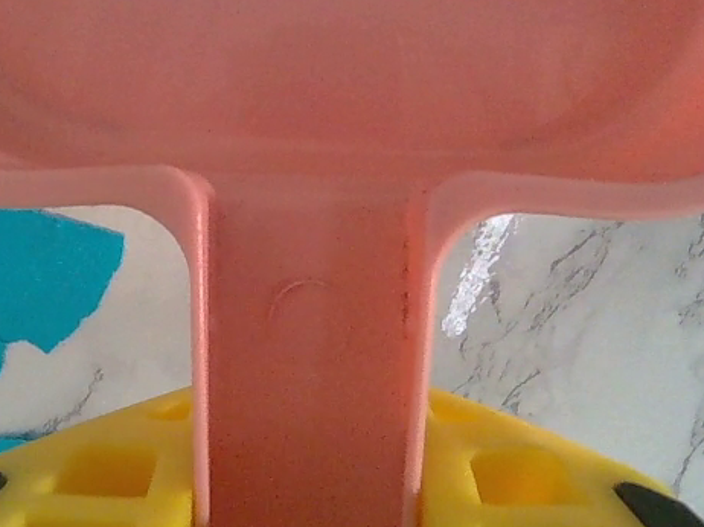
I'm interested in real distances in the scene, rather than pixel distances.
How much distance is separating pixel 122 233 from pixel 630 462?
0.150 metres

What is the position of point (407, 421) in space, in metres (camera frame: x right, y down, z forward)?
(0.006, 0.017, 0.065)

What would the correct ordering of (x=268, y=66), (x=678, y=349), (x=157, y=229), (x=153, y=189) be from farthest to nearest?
(x=678, y=349)
(x=157, y=229)
(x=268, y=66)
(x=153, y=189)

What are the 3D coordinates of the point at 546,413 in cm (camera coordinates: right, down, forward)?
(5.1, 3.9, 16.4)

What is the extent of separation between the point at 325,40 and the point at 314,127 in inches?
0.54

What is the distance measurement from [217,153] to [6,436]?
0.352ft

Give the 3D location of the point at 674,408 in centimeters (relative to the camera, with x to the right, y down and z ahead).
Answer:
(8.6, 3.9, 16.8)

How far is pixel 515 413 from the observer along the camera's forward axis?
0.534ft

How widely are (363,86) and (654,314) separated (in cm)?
10.1

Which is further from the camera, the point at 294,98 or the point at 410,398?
the point at 294,98

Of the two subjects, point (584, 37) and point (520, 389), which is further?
point (520, 389)

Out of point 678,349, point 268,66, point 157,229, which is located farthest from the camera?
point 678,349

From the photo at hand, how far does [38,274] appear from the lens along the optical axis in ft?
0.422

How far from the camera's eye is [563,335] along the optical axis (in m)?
0.153

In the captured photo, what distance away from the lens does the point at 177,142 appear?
3.66 inches

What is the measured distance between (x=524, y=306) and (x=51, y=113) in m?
0.111

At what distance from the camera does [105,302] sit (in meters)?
0.134

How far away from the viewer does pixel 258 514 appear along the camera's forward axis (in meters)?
0.064

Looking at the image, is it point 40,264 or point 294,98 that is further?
point 40,264

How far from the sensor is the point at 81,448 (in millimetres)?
64

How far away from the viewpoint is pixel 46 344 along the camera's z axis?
137 millimetres

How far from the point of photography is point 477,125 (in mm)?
98

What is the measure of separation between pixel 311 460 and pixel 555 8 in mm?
78
